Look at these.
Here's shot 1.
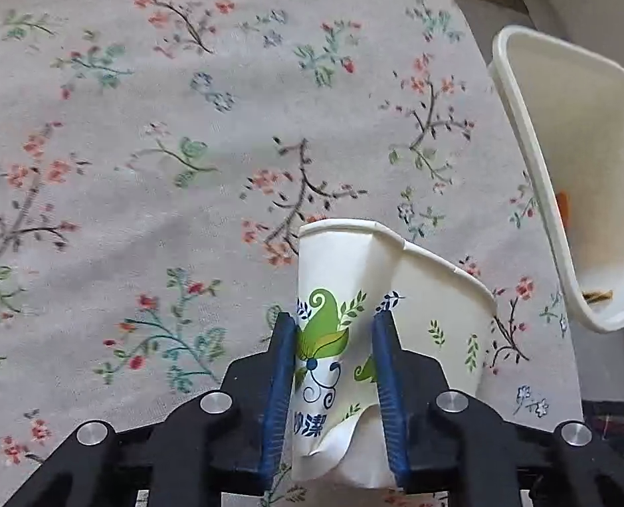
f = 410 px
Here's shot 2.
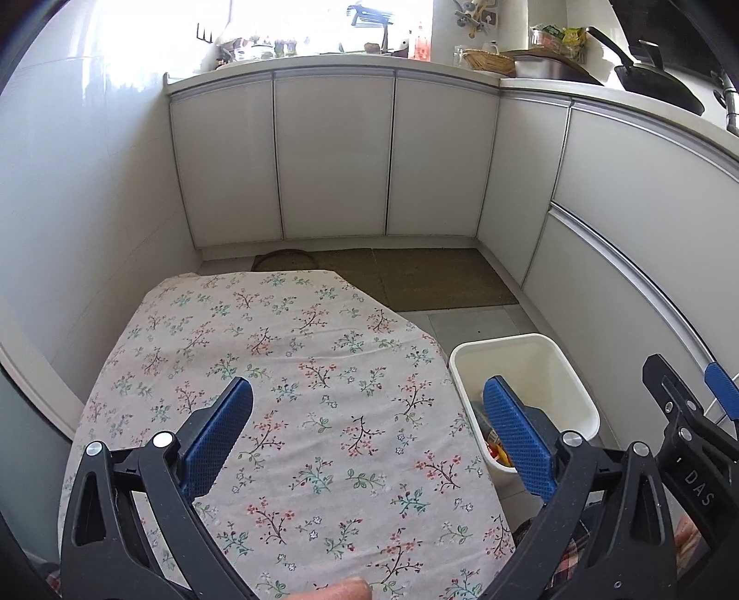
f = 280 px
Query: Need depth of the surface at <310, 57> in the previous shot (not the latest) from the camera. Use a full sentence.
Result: The surface at <310, 57> in the previous shot (not the latest) lies at roughly 187 millimetres from the camera.
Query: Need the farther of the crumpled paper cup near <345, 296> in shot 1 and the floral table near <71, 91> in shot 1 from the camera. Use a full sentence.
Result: Of the crumpled paper cup near <345, 296> in shot 1 and the floral table near <71, 91> in shot 1, the more remote from the camera is the floral table.
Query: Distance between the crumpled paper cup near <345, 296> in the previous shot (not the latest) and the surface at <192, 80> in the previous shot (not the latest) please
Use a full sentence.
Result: The actual distance between the crumpled paper cup near <345, 296> in the previous shot (not the latest) and the surface at <192, 80> in the previous shot (not the latest) is close to 122 millimetres.
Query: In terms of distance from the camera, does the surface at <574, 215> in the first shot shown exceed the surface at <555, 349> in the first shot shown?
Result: yes
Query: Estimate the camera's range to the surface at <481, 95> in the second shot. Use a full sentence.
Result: Along the camera's viewing axis, the surface at <481, 95> in the second shot is 769 millimetres out.
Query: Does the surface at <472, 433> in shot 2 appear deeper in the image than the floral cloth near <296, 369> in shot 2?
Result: no
